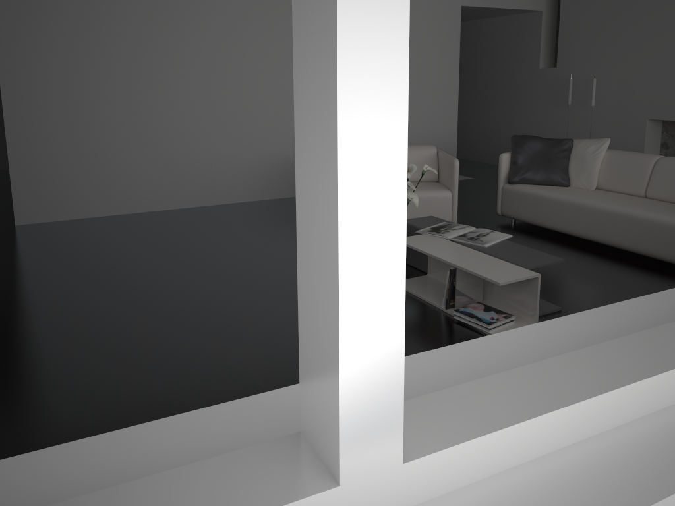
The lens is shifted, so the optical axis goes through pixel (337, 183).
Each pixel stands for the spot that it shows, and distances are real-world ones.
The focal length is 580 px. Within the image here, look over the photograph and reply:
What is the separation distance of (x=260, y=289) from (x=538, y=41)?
20.0 ft

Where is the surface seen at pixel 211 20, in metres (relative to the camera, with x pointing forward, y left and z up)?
(6.05, 1.32, 1.70)

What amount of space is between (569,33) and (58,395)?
23.8 feet

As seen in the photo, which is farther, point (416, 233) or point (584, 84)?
point (584, 84)

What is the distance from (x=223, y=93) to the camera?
622 cm

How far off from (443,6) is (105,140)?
14.2ft

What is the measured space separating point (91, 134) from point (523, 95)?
5.89 meters

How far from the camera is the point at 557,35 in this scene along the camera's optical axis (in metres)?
8.17

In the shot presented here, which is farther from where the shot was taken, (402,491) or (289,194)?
(289,194)

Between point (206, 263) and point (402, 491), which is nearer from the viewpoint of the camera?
point (402, 491)

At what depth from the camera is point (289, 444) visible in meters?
0.70

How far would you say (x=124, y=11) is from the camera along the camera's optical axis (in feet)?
18.6

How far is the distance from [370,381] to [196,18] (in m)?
5.88

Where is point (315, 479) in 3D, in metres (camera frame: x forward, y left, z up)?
(0.64, 0.02, -0.32)

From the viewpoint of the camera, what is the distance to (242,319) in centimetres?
334

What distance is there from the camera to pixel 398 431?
0.65 m

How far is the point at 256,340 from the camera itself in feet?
10.0

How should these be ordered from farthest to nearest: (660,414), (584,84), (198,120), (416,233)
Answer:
(584,84) > (198,120) > (416,233) > (660,414)

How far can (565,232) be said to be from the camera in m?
4.88

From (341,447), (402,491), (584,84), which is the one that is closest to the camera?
(341,447)

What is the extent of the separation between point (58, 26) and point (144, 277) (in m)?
2.84

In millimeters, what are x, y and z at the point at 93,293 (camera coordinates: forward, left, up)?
(3760, 1582, -714)

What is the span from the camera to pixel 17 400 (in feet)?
8.24
